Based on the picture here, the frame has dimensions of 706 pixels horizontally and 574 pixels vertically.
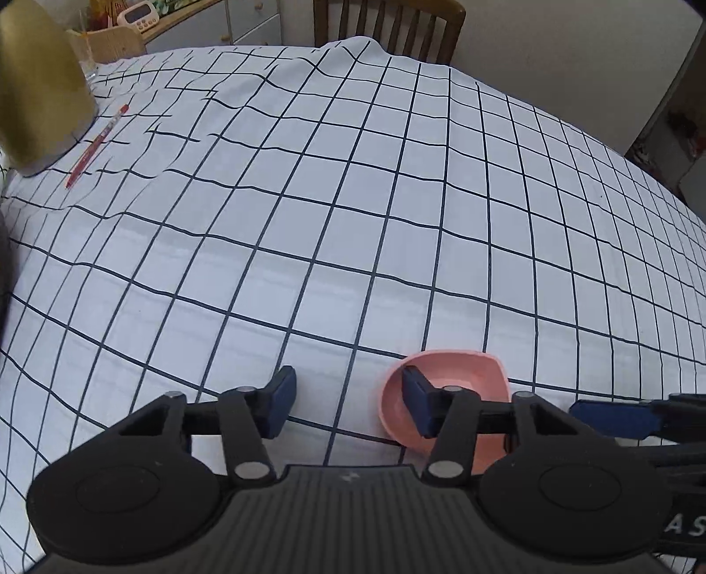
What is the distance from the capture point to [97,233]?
20.3 cm

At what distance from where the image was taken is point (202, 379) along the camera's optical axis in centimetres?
16.9

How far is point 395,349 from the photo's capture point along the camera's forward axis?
185 mm

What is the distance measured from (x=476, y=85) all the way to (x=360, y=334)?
353mm

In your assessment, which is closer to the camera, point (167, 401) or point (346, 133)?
point (167, 401)

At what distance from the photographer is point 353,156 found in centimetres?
25.1

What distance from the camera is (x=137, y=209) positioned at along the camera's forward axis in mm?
211

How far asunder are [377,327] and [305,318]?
42 millimetres

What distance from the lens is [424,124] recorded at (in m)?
0.279

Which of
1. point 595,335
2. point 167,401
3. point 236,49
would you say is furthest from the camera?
point 236,49

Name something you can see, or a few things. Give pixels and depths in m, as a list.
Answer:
- pink bowl [471,372]: 0.169 m
- chair [388,26]: 0.728 m
- tablecloth [353,220]: 0.222 m

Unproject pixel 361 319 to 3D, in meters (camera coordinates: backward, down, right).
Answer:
(-0.191, 0.015, 0.007)

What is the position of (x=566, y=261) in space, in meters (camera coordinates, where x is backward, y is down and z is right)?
(-0.222, -0.026, 0.174)

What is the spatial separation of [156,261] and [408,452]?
0.649 ft

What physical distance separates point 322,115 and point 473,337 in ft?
0.763

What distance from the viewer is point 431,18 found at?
623mm

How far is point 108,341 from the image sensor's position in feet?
0.552

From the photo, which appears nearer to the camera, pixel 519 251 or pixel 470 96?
pixel 519 251
